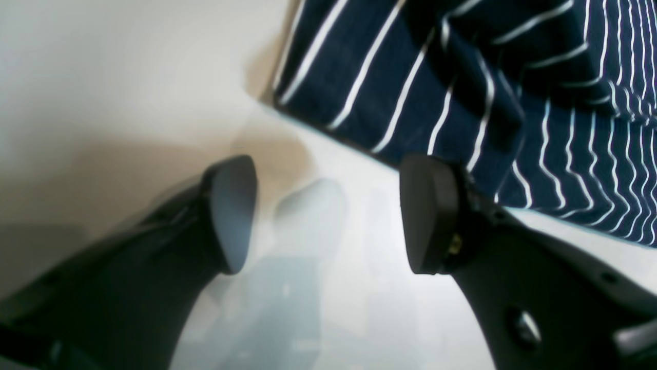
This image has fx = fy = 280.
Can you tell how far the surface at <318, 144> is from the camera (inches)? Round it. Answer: 6 in
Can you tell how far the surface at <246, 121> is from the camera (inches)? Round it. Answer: 5 in
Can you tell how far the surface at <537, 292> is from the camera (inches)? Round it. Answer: 2 in
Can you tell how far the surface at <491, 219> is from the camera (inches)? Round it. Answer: 3 in
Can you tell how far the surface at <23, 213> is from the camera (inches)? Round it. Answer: 4 in
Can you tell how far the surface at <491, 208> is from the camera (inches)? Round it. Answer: 3 in
